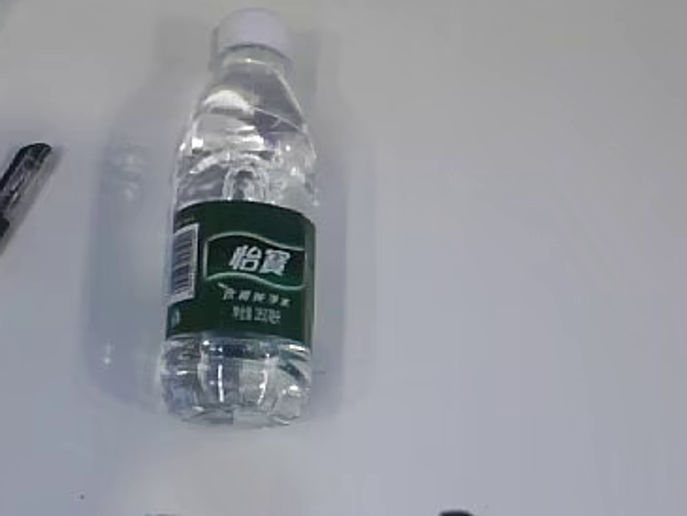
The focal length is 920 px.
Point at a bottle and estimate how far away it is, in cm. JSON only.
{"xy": [241, 251], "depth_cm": 35.8}
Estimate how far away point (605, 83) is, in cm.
46.4
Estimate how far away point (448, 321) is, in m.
0.425
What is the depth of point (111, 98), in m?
0.428
